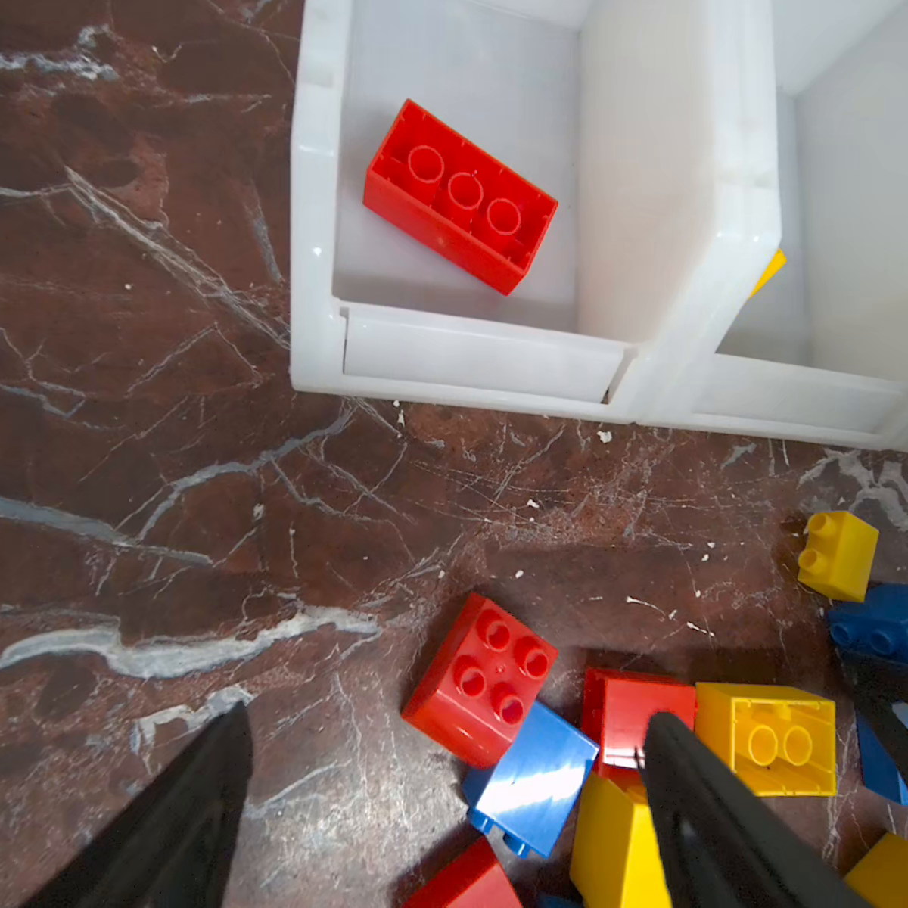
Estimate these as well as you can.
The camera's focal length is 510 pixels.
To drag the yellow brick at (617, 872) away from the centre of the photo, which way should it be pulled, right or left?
right

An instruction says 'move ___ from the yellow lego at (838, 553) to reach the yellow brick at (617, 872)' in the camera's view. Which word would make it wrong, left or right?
right

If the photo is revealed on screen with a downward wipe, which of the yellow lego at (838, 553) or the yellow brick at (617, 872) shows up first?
the yellow lego

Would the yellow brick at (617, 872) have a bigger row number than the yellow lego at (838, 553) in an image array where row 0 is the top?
yes

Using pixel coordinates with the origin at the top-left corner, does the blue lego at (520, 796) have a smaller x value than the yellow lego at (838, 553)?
yes

